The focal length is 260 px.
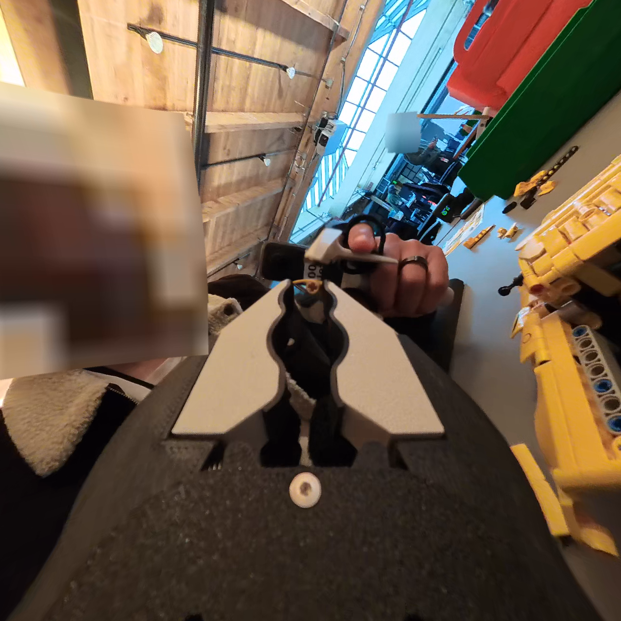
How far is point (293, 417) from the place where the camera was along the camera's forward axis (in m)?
0.361

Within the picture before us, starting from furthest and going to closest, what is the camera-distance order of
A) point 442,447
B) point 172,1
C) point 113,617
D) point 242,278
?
point 172,1, point 242,278, point 442,447, point 113,617

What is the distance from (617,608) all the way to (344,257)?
189mm

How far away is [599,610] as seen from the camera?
9.2 centimetres

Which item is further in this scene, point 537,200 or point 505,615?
point 537,200

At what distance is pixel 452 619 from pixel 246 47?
4328 mm

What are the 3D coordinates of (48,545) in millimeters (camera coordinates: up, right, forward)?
(-202, -225, 224)

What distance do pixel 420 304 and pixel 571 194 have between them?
0.225 metres

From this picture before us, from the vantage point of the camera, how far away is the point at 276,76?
11.939ft

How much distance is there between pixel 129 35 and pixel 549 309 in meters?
3.346

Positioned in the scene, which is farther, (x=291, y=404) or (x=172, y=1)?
(x=172, y=1)

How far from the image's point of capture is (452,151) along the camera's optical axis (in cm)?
361.7

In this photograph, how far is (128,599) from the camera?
0.124 ft

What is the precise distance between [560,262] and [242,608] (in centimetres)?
16.3

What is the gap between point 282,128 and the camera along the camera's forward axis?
441.6 centimetres

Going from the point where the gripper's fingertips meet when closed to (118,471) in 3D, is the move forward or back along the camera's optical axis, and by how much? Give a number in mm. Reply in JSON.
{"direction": "back", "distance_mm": 96}

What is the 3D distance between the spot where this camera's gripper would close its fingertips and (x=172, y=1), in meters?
3.476

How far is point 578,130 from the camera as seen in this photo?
1.285 feet

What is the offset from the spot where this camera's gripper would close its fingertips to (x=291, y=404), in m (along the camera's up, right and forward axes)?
(-0.144, -0.026, 0.207)

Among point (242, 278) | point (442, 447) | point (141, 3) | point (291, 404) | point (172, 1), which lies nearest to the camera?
point (442, 447)

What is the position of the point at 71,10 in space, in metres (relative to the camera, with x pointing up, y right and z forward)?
(1.476, -1.174, 1.282)

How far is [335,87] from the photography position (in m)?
4.472

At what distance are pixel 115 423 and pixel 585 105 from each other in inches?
29.41

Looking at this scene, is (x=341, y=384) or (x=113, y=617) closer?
(x=113, y=617)

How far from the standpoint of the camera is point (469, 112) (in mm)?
3517

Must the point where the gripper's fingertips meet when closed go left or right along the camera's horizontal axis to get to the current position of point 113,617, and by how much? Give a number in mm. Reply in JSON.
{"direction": "left", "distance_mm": 27}

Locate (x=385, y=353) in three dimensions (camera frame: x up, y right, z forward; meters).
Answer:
(-0.014, 0.025, 0.087)
